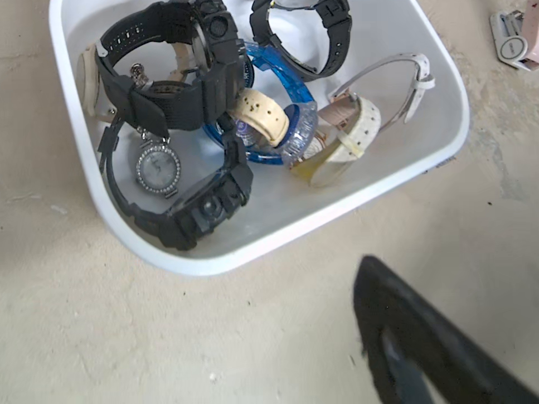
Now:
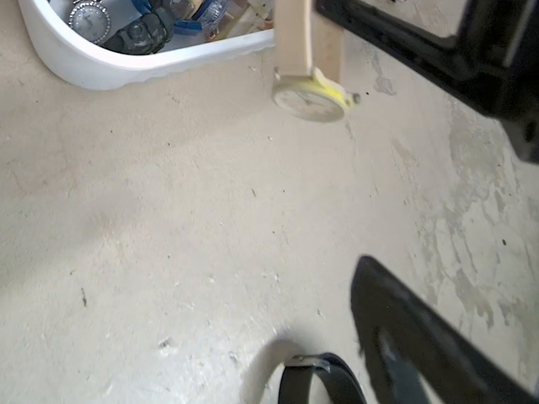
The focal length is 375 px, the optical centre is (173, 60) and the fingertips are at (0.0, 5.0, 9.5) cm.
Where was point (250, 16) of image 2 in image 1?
[341, 154]
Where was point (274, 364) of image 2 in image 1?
out of view
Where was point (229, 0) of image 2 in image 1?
[315, 124]
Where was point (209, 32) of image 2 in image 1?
[292, 162]
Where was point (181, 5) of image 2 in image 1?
[259, 141]
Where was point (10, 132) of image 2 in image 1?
[78, 306]
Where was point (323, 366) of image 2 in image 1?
out of view
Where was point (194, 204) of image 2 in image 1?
[281, 383]
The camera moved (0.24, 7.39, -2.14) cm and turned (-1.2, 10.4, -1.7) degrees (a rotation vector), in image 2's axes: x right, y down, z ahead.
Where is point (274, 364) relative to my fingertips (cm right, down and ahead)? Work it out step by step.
In image 1: out of view, so can't triangulate
Depth by eye ≈ 21.2 cm
Right of the camera ≈ 5.8 cm
Down from the camera ≈ 16.2 cm
Offset = (right, down, depth) - fingertips = (5.8, 16.2, 21.2) - (0.0, 5.0, 9.5) = (5.8, 11.2, 11.7) cm
Between the fingers? no
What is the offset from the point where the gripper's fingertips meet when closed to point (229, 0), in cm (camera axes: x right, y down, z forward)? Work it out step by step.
In image 1: (315, 124)
Lens distortion: small
With the camera's turn undone = (315, 124) rotated by (1.2, -10.4, 1.7) degrees = (239, 116)
Shift in y = 116 - 0 = 116 px
Pixels from centre = 116 - 60 = 56 px
Depth = (focal length × move down - pixels from centre × move ahead) / shift = (375 × 7.39 - 56 × (-2.14)) / 116 = (2771.25 - (-119.84)) / 116 = 2891.09 / 116 = 24.9 cm
Right of the camera ≈ 3.7 cm
Down from the camera ≈ -3.7 cm
Offset = (right, down, depth) - fingertips = (3.7, -3.7, 24.9) - (0.0, 5.0, 9.5) = (3.7, -8.7, 15.4) cm
Between the fingers? no
